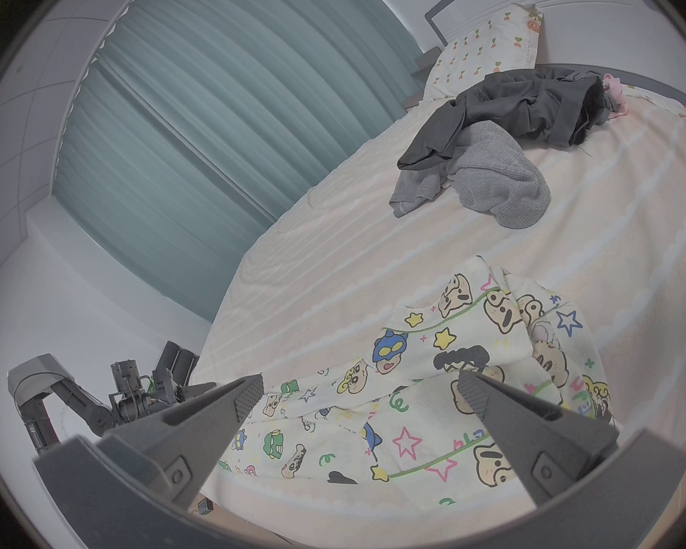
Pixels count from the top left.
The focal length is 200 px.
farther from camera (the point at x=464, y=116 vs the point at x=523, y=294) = point at x=464, y=116
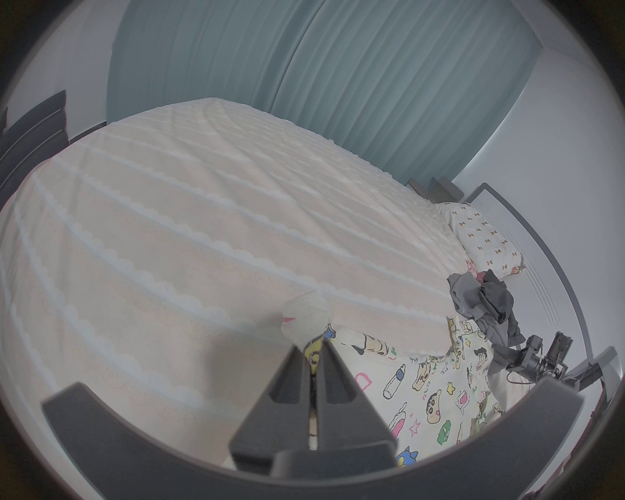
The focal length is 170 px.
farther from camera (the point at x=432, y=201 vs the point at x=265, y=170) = point at x=432, y=201
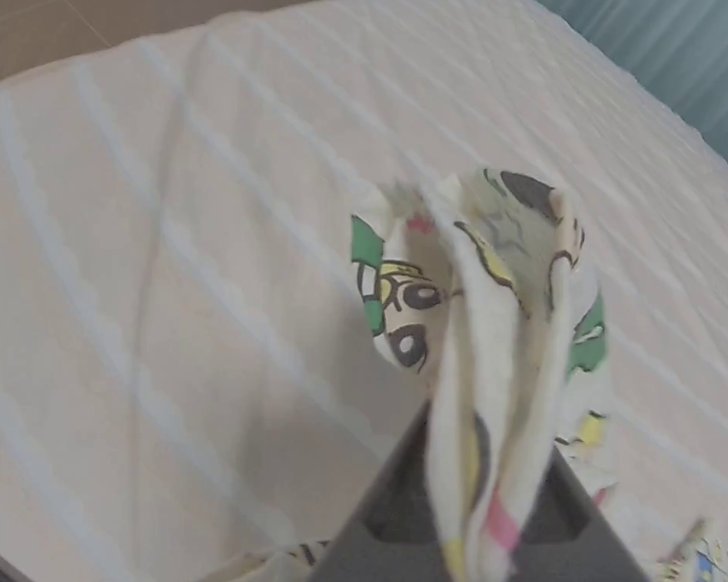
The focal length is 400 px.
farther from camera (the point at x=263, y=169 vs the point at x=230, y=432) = point at x=263, y=169
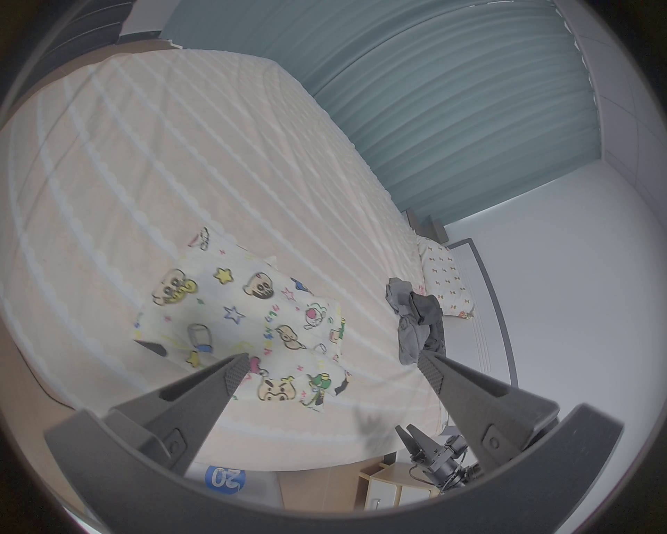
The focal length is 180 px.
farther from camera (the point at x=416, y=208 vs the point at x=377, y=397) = point at x=416, y=208
